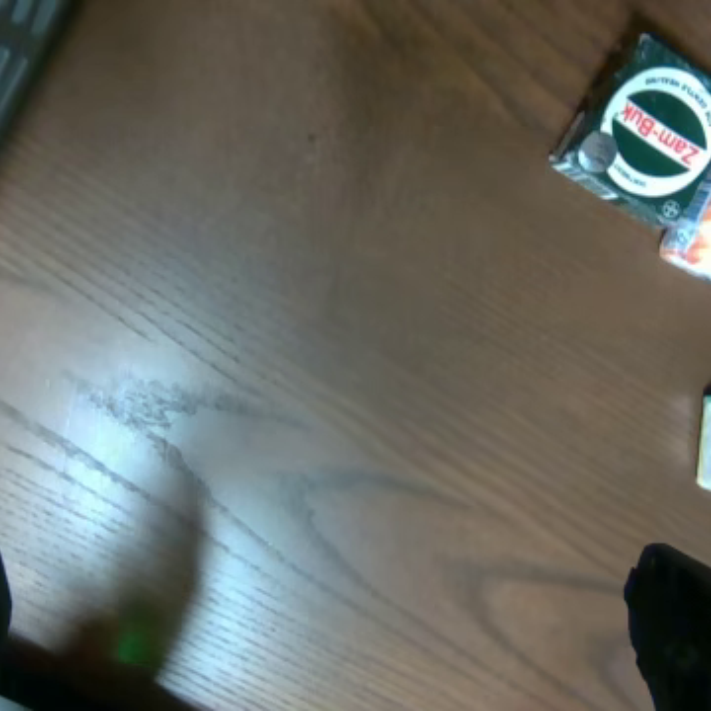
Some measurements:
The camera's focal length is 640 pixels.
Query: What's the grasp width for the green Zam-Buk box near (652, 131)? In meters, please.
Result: 0.065
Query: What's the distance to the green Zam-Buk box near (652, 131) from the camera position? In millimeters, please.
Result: 288
